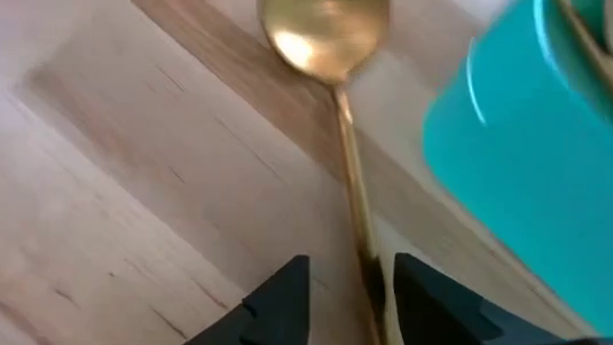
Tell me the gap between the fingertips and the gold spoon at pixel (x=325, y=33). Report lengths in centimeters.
7.6
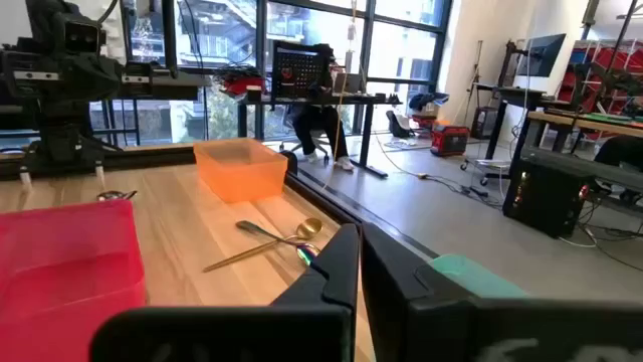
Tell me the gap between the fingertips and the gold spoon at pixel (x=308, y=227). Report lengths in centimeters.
37.2
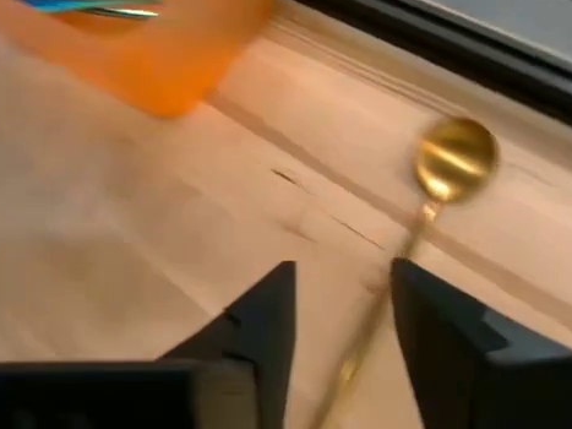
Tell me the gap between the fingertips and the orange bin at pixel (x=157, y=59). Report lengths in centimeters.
15.4
